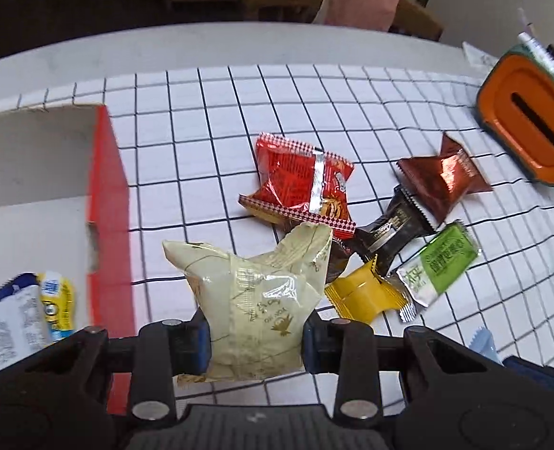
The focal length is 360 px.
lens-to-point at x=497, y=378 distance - 64 mm
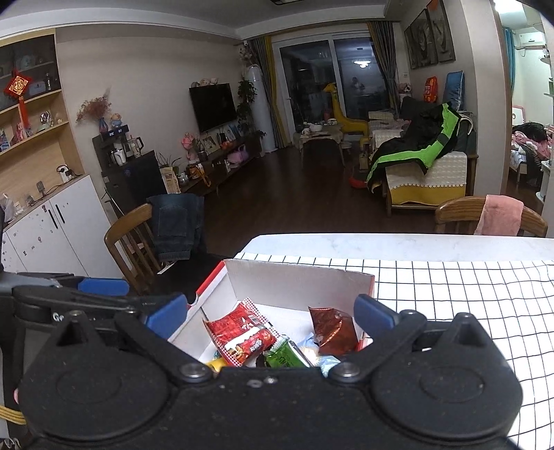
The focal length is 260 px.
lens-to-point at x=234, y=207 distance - 2792 mm
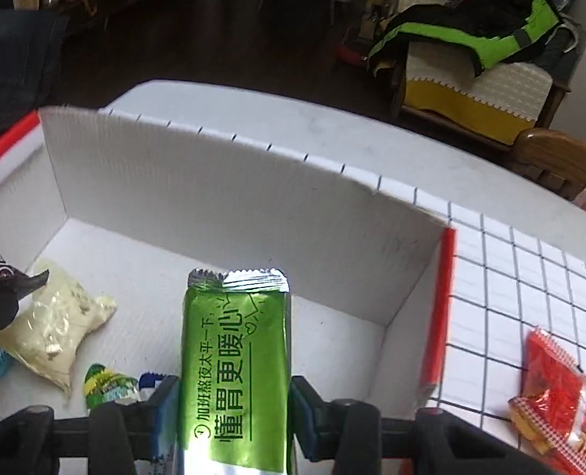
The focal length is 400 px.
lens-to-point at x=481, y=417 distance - 245 mm
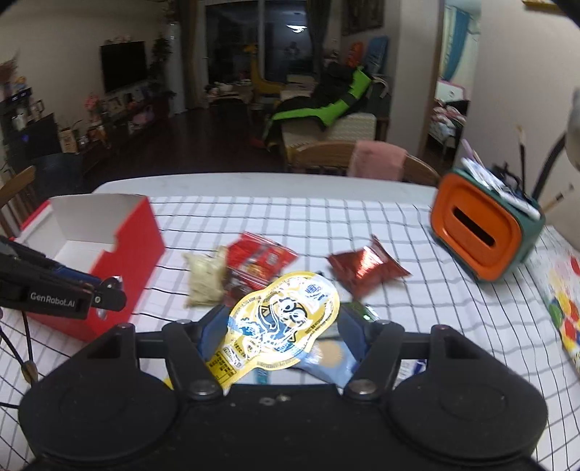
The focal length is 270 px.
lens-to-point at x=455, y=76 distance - 3576 mm
